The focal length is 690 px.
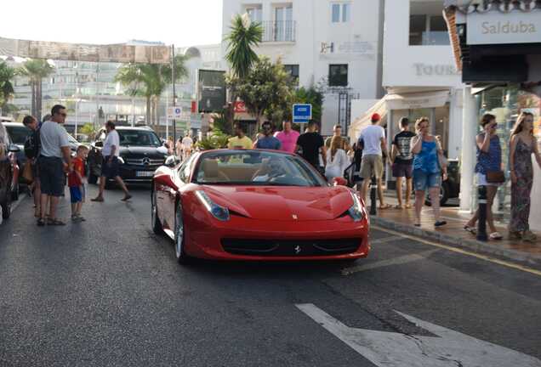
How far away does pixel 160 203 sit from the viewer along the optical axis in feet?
29.0

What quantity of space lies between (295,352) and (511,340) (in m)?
1.55

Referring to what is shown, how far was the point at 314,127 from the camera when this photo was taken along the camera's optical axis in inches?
535

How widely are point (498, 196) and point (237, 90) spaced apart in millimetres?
27831

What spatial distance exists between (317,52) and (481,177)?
3146cm

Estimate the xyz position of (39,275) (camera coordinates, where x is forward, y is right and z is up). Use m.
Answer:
(6.55, -2.19, -0.88)

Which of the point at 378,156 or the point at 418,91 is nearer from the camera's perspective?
the point at 378,156

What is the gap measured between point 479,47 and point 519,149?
215cm

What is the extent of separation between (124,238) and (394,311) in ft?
15.8

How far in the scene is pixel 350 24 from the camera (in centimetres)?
3975

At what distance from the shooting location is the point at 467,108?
47.3ft

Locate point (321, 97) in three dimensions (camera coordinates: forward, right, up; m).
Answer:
(39.75, 2.91, 4.97)

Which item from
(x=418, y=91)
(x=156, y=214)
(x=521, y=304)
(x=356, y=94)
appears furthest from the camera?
(x=356, y=94)

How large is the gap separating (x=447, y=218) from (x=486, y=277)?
5377 mm

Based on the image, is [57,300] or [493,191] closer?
[57,300]

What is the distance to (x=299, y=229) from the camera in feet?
21.0

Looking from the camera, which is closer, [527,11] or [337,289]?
[337,289]

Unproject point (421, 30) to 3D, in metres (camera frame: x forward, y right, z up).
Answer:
(27.14, 5.93, 6.03)

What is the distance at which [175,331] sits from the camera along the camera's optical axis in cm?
460

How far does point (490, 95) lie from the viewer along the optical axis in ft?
41.9

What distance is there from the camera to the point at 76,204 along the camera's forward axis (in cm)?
1138

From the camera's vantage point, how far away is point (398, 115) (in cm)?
2331

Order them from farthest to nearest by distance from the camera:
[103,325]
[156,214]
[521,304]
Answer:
[156,214] → [521,304] → [103,325]
